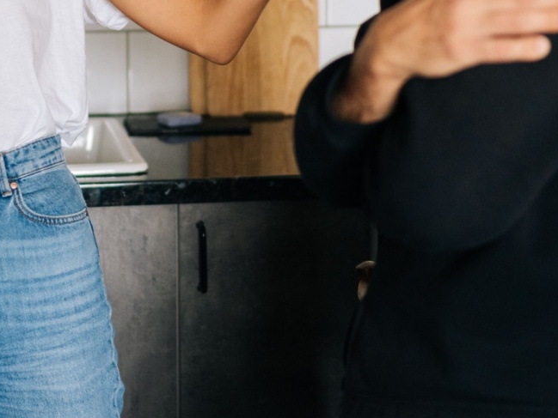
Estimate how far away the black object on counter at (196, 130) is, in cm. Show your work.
Edge pixels: (124, 126), (251, 128)
True span ~ 25.0 cm
Span in the image = sqrt((251 - 124)**2 + (128 - 126)**2) = 127 px
Focal length ~ 1320 px
Distance = focal length * true span / span in the image = 1320 * 25.0 / 127 = 259.8 cm
